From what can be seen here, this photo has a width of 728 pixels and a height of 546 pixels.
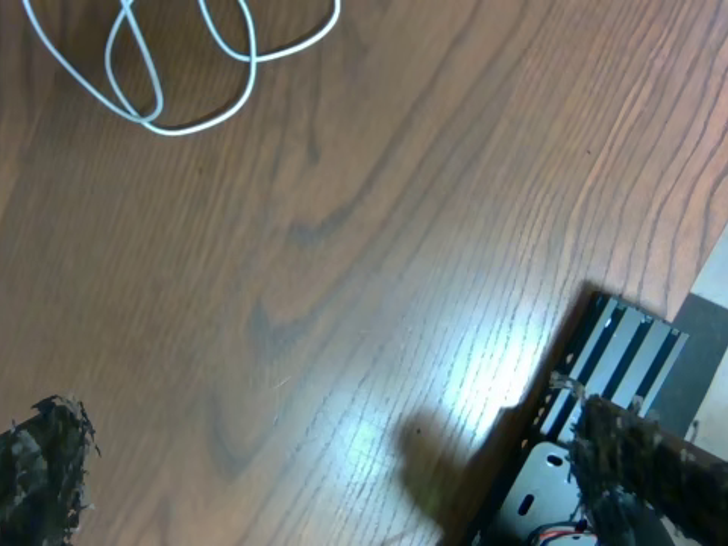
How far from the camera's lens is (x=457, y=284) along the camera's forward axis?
1.118 feet

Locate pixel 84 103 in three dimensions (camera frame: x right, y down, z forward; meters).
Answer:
(-0.184, -0.111, 0.305)

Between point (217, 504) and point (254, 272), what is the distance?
170 millimetres

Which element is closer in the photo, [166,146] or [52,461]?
[52,461]

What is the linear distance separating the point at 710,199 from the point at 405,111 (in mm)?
213

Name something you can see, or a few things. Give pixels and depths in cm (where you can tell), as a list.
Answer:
- metal bracket (545, 489): 33.1 cm
- white cable (156, 88)

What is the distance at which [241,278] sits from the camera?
0.33 meters

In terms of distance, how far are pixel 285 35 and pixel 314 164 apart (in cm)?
8.4

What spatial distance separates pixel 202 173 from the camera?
31.7 cm

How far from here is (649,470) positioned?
0.08 m

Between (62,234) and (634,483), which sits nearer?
(634,483)

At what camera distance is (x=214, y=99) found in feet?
1.02

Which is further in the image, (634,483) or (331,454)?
(331,454)

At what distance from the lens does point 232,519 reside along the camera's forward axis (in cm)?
34.6

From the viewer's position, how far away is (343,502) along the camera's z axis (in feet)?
1.15

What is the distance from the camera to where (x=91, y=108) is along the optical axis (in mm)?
306

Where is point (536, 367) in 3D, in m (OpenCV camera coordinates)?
(0.118, 0.066, 0.352)

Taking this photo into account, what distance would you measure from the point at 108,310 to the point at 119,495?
135 mm
